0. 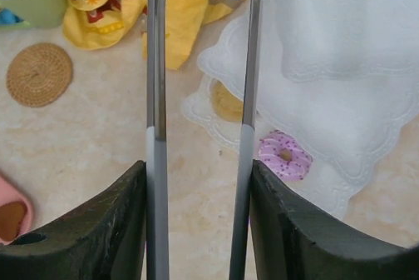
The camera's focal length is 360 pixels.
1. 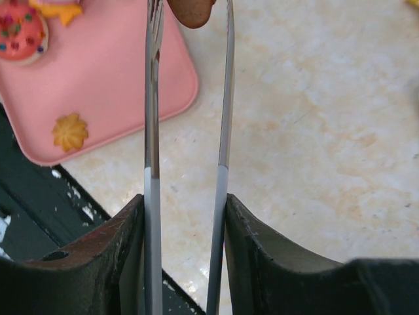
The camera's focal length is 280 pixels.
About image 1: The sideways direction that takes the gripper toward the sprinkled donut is left.
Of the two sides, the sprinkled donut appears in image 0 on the right.
